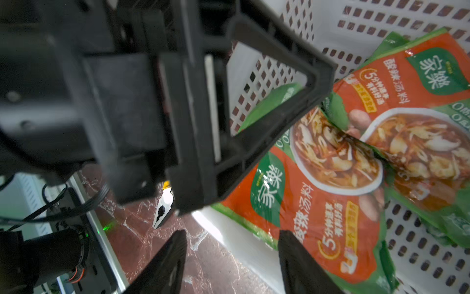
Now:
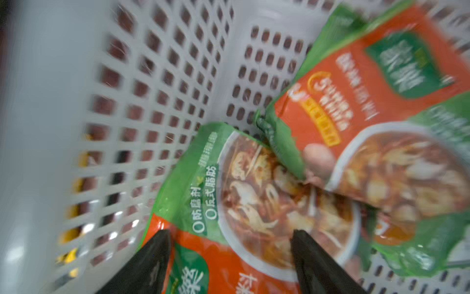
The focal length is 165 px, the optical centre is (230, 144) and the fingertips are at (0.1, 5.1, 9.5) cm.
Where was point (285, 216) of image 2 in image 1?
[331, 158]
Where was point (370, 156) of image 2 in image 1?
[397, 124]
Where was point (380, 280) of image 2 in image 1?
[423, 252]
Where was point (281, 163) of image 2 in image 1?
[328, 124]
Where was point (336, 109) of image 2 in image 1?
[377, 91]
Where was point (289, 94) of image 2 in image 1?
[345, 80]
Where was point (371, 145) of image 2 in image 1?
[400, 118]
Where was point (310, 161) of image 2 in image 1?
[352, 119]
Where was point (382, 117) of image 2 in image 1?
[412, 104]
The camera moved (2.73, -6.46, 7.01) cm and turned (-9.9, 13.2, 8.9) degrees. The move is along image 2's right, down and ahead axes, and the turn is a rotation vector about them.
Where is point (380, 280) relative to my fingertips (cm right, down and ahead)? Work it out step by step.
Match in image 1: (423, 252)
Lens distortion: small
Corrected for the turn = (423, 252) rotated by (9.9, -13.2, -8.9) degrees = (351, 179)
Parallax in y = 179 - 280 = -101 px
Pixels from centre = 179 - 144 = 35 px
Depth = (focal length · move down - pixels from centre · move ahead) / parallax = (165 · (-6.46) - 35 · 7.01) / (-101) = (-1065.9 - 245.35) / (-101) = -1311.25 / (-101) = 13.0 cm
Right of the camera ≈ 11.8 cm
Down from the camera ≈ 9.9 cm
From the fingertips = (right, down, depth) - fingertips = (11.8, 9.9, 13.0) - (0.1, 5.1, 9.5) = (11.7, 4.8, 3.5) cm
Is that point where the fingertips would close? no
